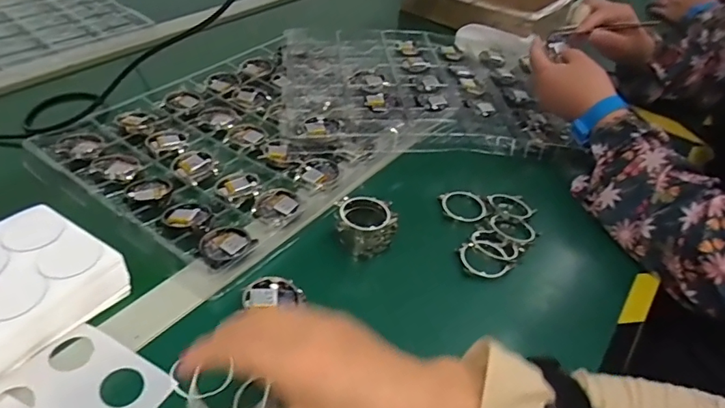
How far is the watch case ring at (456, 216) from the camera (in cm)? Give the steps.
Edges: (440, 206), (486, 206)
Real span ≈ 4.9 cm
Span in pixels = 486 − 440 = 46 px
Focal length ≈ 490 px
Depth = focal length × real span ÷ span in pixels = 490 × 4.9 ÷ 46 = 52.2 cm
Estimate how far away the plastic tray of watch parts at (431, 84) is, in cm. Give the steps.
Edges: (281, 120), (569, 126)
Real span ≈ 40.3 cm
Span in pixels = √((569 − 281)² + (126 − 120)²) = 288 px
Depth = focal length × real span ÷ span in pixels = 490 × 40.3 ÷ 288 = 68.6 cm
